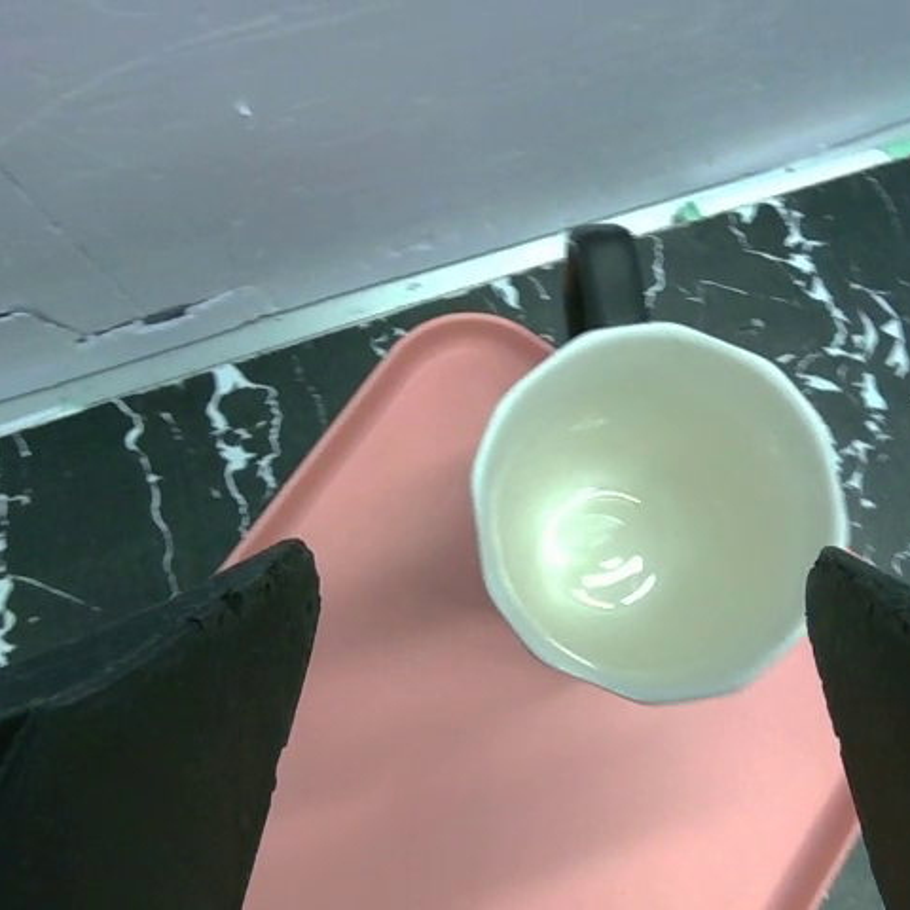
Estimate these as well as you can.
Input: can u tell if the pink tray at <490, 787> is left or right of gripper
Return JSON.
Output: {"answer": "left"}
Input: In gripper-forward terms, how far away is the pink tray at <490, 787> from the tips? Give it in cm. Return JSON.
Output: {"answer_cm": 0.8}
